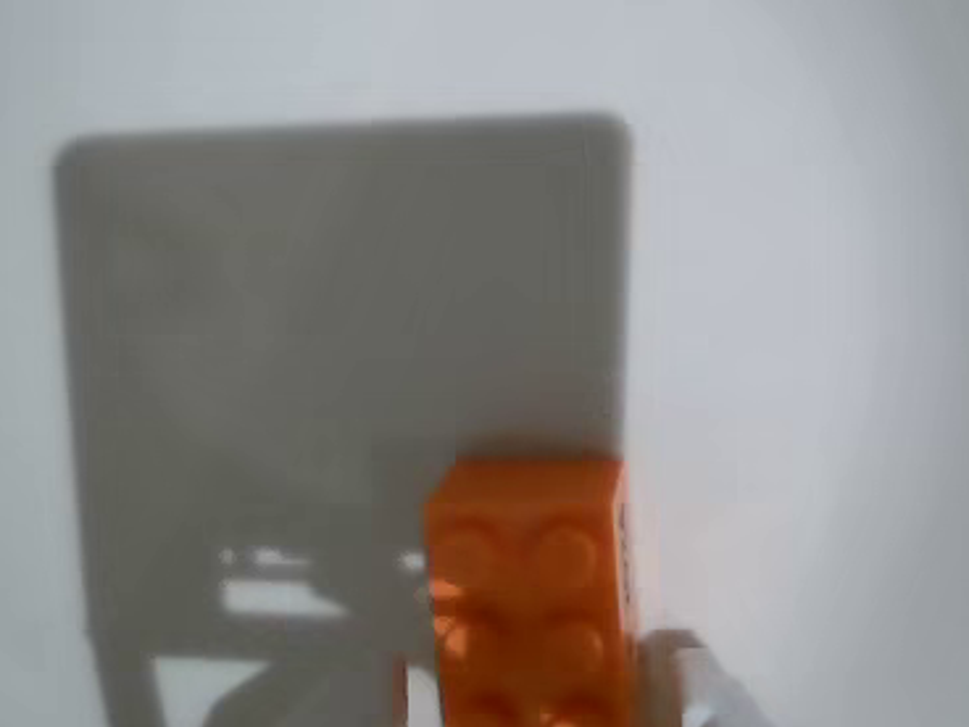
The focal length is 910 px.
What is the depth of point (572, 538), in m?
0.087
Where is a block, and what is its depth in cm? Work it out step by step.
Pixel: (527, 543)
Edge pixels: (438, 665), (632, 650)
Size in pixels = √((632 − 438)² + (665 − 650)²) = 195 px
True size ≈ 1.9 cm
Depth = focal length × true size ÷ size in pixels = 910 × 1.9 ÷ 195 = 8.9 cm
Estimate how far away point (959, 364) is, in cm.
9.2
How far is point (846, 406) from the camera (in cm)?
9.6
